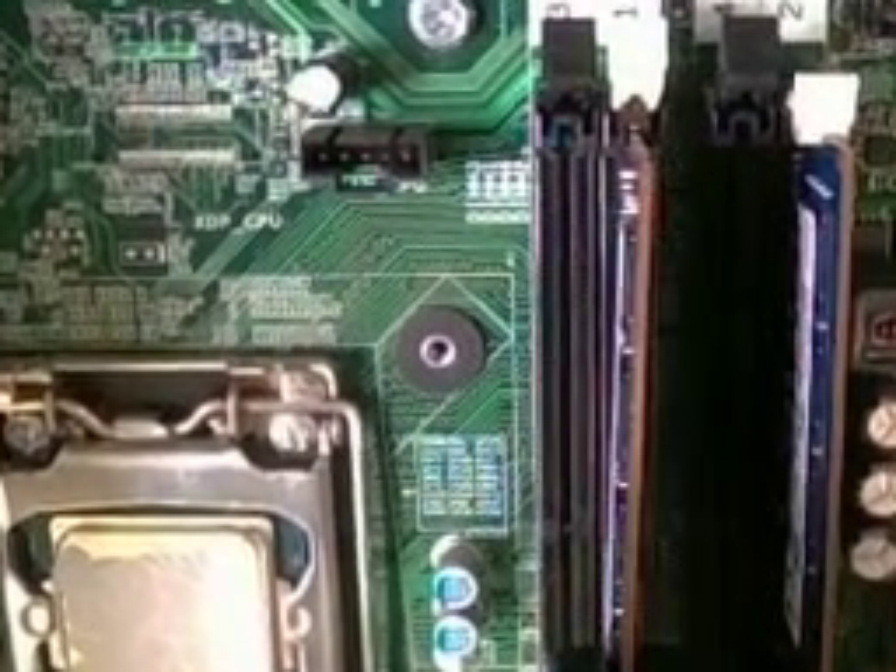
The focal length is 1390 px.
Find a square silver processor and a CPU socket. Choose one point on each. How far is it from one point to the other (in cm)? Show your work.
Square silver processor: at (169, 600), depth: about 18.8 cm
CPU socket: at (176, 495), depth: about 18.4 cm
Gap across the image: about 1.5 cm
Depth gap = 18.8 - 18.4 = 0.4 cm
Distance = sqrt(gap across the image^2 + depth gap^2) = sqrt(1.5^2 + 0.4^2) = 1.6 cm
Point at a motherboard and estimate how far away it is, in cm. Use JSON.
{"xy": [5, 425], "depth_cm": 18.5}
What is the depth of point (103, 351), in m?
0.18
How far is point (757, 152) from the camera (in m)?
0.16
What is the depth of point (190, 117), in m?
0.18
